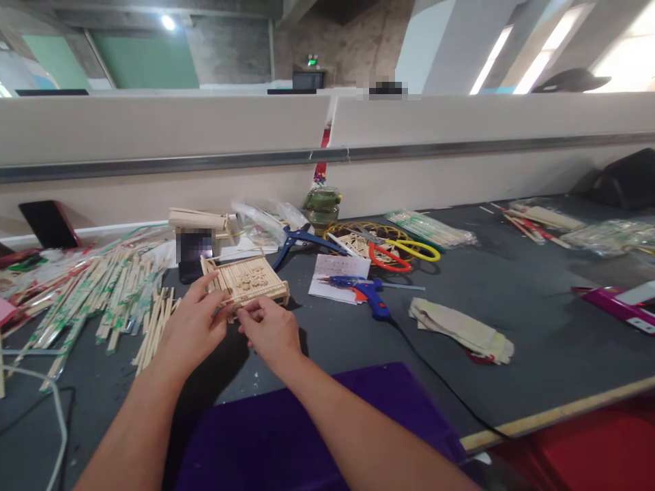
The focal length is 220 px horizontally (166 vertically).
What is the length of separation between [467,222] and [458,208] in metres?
0.15

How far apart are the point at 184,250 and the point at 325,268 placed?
12.45 inches

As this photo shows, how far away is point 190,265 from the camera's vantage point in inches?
17.03

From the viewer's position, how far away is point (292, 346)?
10.58 inches

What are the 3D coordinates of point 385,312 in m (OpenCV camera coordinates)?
(0.095, 0.152, 0.394)

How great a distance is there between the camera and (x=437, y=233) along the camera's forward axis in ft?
2.19

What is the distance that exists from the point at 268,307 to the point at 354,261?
0.717 ft

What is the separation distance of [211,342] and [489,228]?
831mm

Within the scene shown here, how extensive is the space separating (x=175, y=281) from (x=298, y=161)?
456mm

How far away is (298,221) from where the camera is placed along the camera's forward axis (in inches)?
22.05

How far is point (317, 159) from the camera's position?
1.657 feet

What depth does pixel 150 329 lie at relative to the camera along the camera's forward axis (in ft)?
1.02

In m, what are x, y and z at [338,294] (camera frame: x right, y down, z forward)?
(0.018, 0.128, 0.434)

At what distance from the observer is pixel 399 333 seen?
38.1cm

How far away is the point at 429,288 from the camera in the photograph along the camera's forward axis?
49.0cm

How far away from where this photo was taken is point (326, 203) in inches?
21.72

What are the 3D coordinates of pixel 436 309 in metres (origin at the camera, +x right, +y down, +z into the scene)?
(0.176, 0.143, 0.404)

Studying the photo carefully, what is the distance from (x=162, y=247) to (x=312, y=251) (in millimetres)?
404
